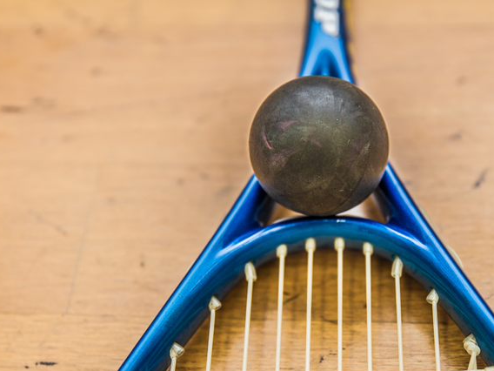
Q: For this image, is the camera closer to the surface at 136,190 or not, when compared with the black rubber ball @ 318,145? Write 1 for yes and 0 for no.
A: 0
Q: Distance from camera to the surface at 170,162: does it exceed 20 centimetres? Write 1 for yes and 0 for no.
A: 1
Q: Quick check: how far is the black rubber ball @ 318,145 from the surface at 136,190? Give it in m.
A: approx 0.102 metres
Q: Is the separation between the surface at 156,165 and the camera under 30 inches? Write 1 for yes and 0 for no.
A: 1
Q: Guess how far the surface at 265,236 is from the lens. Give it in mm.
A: 254 millimetres, roughly.
